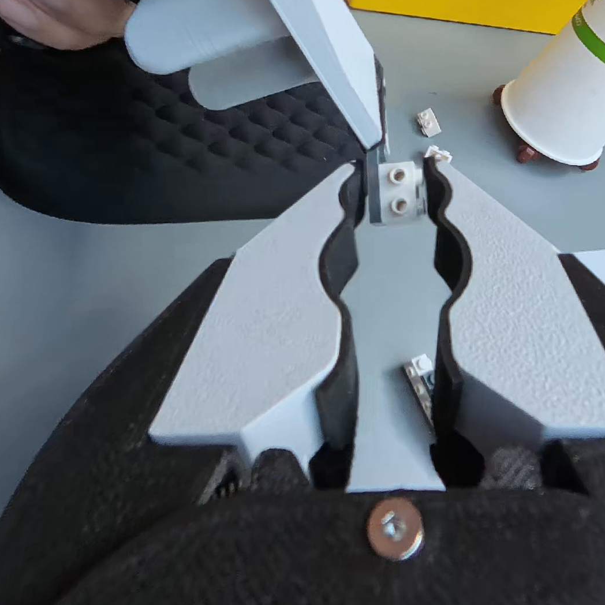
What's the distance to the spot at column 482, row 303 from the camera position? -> 8.1 cm.
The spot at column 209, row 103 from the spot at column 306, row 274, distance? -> 9.7 cm.
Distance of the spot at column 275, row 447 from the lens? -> 7.3 cm.
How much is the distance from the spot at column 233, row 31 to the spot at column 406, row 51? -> 25.4 cm.
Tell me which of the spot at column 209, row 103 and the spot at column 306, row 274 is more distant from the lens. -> The spot at column 209, row 103.
